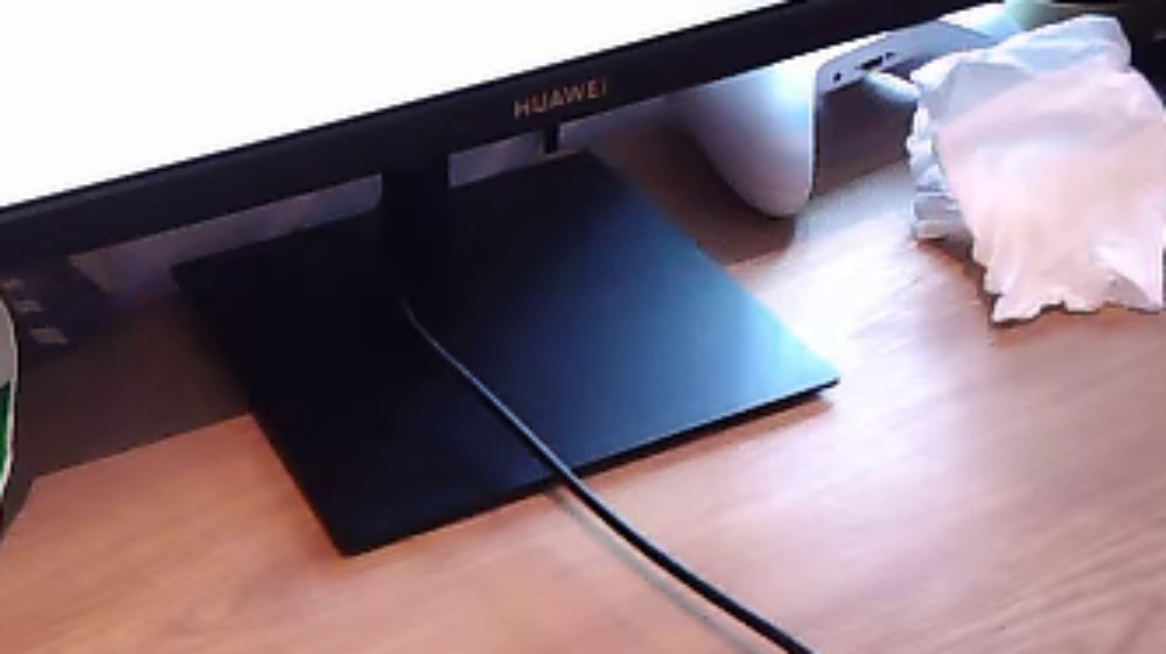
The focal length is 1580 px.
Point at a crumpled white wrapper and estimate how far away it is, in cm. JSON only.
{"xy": [1052, 166], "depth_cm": 57.4}
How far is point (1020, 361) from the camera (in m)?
0.552
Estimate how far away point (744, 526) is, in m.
0.494
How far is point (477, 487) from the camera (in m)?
0.509
